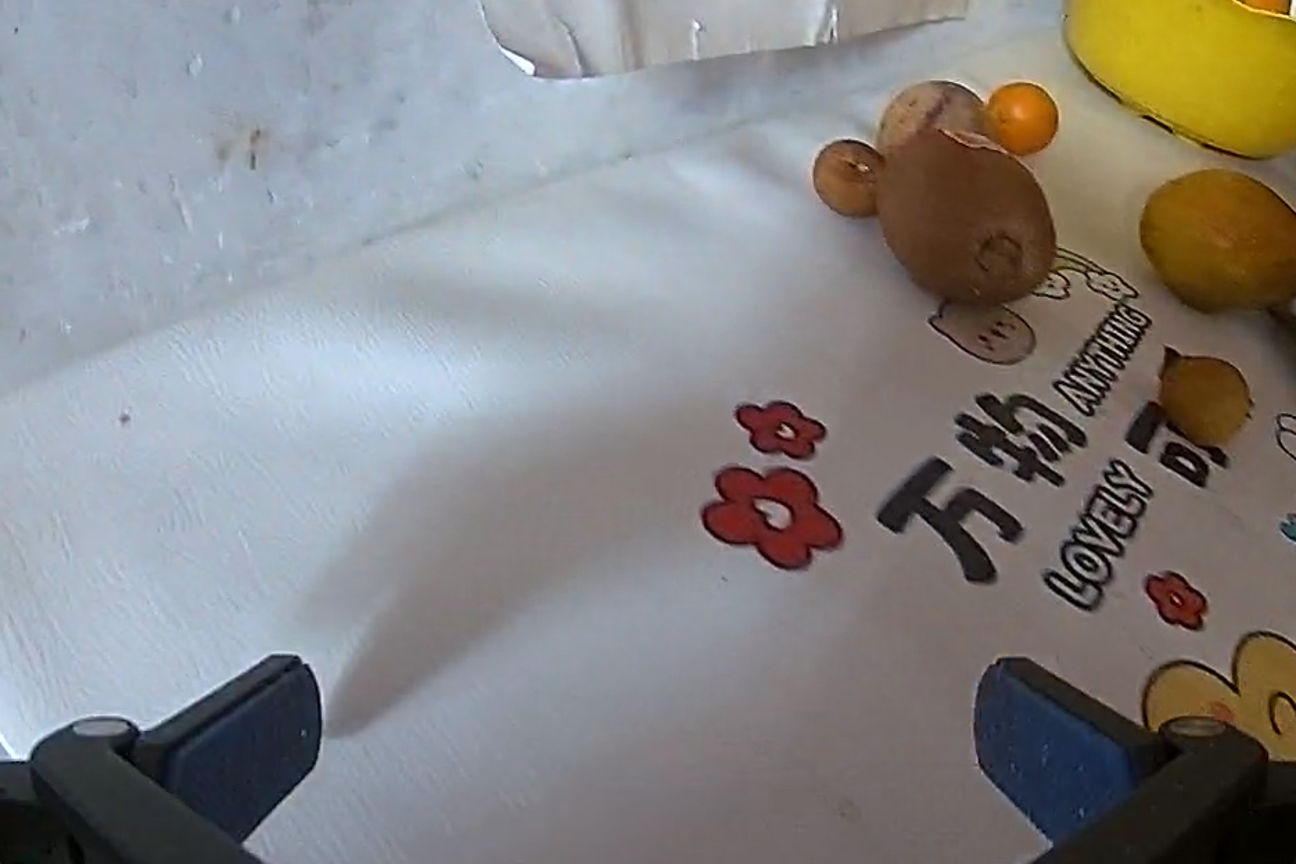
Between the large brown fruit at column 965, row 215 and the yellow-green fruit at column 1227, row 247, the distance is 12.8 cm.
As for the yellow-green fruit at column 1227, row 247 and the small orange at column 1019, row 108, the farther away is the small orange.
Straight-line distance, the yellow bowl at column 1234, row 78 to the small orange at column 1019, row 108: 16.4 cm.
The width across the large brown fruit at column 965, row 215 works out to 5.8 cm.
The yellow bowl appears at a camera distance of 46.5 cm.
